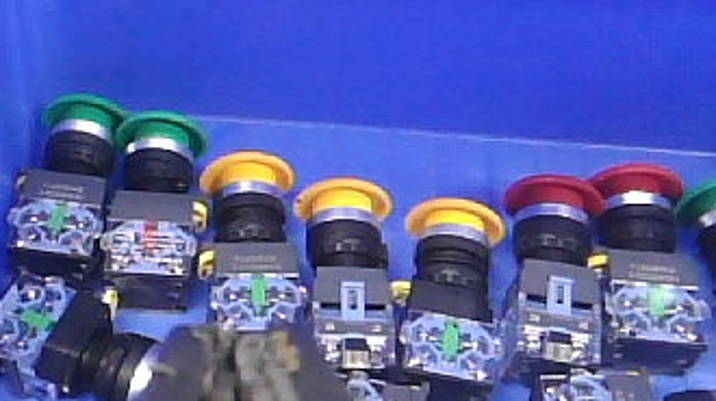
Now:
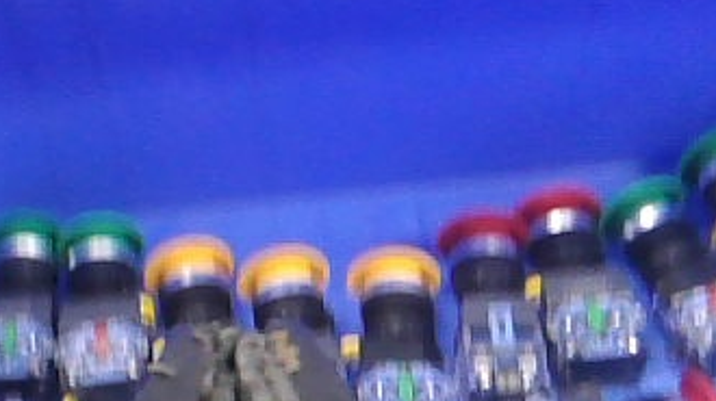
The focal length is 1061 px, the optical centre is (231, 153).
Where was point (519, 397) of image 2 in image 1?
[565, 367]
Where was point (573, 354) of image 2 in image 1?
[628, 333]
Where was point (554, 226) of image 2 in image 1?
[630, 202]
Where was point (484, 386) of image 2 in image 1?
[532, 347]
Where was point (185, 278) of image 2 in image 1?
[242, 185]
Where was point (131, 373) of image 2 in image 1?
[176, 268]
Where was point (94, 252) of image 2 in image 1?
[153, 141]
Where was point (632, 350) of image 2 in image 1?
[688, 339]
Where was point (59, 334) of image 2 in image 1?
[108, 222]
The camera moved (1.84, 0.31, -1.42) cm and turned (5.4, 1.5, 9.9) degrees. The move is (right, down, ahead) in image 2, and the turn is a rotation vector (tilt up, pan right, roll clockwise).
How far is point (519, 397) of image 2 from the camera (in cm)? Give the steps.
Match in image 1: (565, 367)
Lens distortion: small
Corrected for the turn = (565, 367) rotated by (-5.4, -1.5, -9.9) degrees = (582, 411)
Parallax in x = 582 - 519 = 63 px
Pixels from centre = 582 - 231 = 351 px
Depth = (focal length * move right - pixels from centre * move ahead) / parallax = (1061 * 1.84 - 351 * (-1.42)) / 63 = (1952.24 - (-498.42)) / 63 = 2450.66 / 63 = 38.9 cm
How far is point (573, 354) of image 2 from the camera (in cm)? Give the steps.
Match in image 1: (628, 333)
Lens distortion: small
Corrected for the turn = (628, 333) rotated by (-5.4, -1.5, -9.9) degrees = (637, 365)
Parallax in x = 637 - 573 = 64 px
Pixels from centre = 637 - 231 = 406 px
Depth = (focal length * move right - pixels from centre * move ahead) / parallax = (1061 * 1.84 - 406 * (-1.42)) / 64 = (1952.24 - (-576.52)) / 64 = 2528.76 / 64 = 39.5 cm
